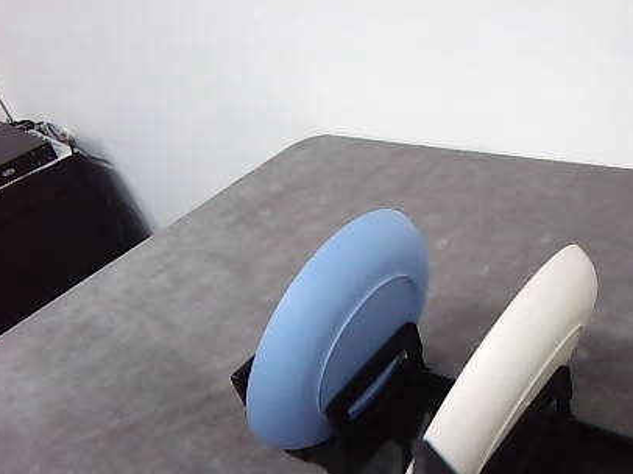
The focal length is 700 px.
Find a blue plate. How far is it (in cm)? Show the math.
Position in the image: (357, 290)
Edges: (255, 434), (412, 224)
Size in pixels = √((412 − 255)² + (434 − 224)²) = 262 px
Actual size ≈ 18.7 cm
Distance from the camera = focal length × actual size / size in pixels = 700 × 18.7 / 262 = 50.0 cm
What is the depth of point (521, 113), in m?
0.87
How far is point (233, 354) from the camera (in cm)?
72.6
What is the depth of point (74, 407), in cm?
72.0
